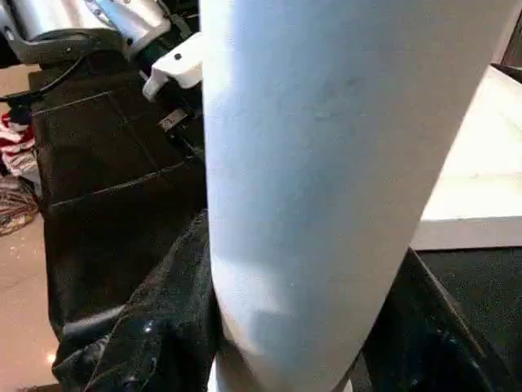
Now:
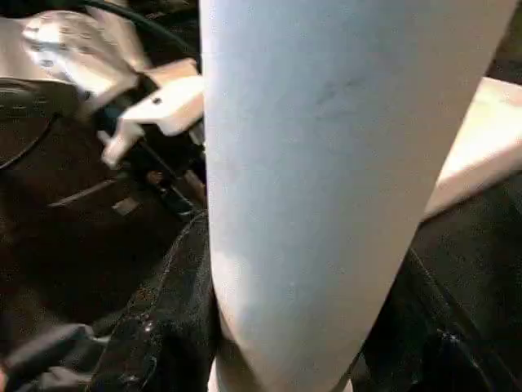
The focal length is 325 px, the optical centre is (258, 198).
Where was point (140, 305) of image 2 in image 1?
on the gripper
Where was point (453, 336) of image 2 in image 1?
on the gripper
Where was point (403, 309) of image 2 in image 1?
on the gripper
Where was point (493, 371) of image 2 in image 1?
on the gripper
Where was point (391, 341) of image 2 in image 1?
on the gripper
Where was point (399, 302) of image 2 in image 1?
on the gripper
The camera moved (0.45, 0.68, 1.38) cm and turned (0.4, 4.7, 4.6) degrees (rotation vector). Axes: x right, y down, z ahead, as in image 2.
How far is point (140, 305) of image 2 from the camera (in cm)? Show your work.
Same point in image 1: it moves with the camera, so can't triangulate
Depth by eye ~ 6.2 cm
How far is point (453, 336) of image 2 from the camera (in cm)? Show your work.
Same point in image 1: it moves with the camera, so can't triangulate
Depth by eye ~ 5.8 cm
